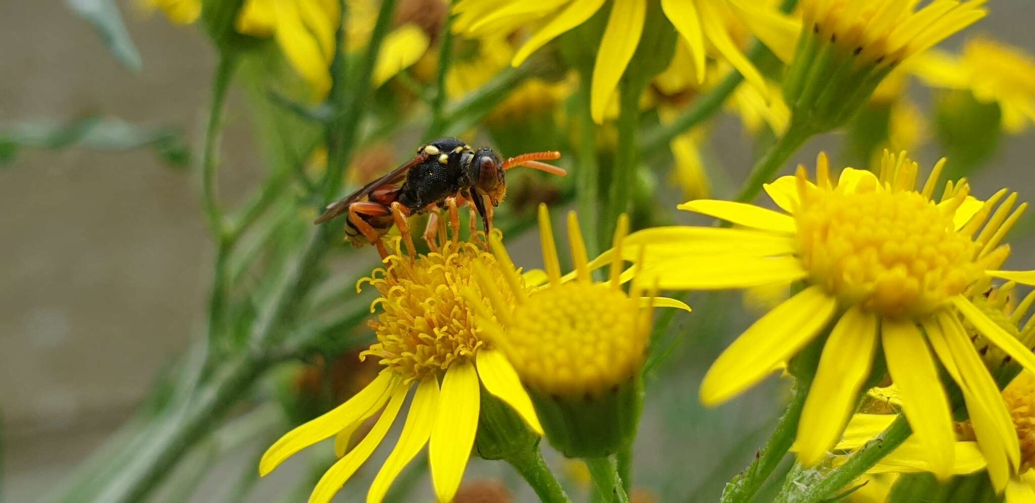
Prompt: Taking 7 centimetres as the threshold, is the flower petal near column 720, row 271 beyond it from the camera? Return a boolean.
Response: False

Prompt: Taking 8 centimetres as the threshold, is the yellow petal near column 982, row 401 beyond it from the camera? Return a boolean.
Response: False

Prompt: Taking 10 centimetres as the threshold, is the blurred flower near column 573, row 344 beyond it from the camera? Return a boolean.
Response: False

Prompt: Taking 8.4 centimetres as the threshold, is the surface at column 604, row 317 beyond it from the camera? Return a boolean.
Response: False

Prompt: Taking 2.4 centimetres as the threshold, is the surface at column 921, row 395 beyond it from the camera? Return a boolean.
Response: True

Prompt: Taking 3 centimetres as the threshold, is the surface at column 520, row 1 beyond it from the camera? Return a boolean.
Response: True

